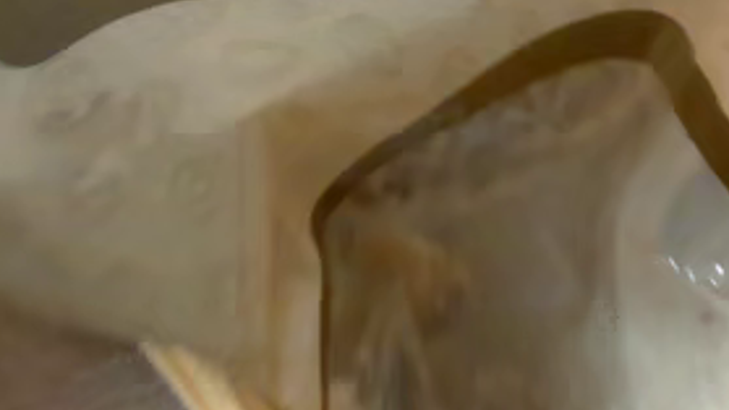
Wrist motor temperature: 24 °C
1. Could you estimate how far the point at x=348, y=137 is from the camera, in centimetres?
12 cm.
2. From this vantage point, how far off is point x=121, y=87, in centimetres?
Its depth is about 12 cm.
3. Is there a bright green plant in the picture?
No, there isn't.
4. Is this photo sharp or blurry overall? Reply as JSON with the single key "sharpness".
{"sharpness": "blurry"}
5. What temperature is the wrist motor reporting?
The wrist motor is reporting 24 °C.
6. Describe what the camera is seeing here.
This is a soft, unclear close-up filled mostly with pale beige and grey surfaces. A dark brown band bends across the right half, bordering a murky, see-through-looking area with an orange-brown patch inside. A few small bright glints show near the right edge.
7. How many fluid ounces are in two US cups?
16 fluid ounces
